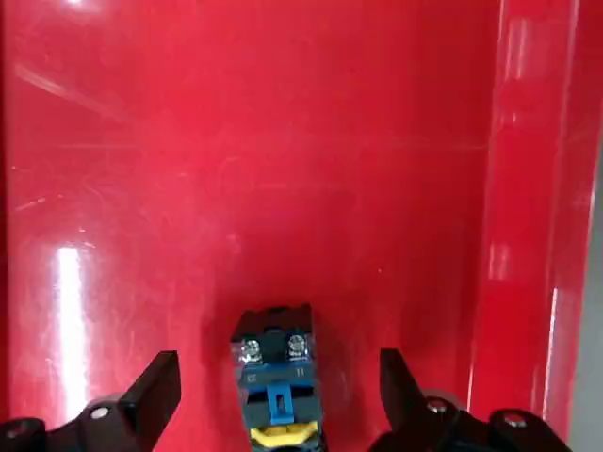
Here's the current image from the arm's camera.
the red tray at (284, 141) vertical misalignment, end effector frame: up by 9cm
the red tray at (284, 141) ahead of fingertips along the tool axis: 1cm
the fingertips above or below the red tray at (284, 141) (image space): below
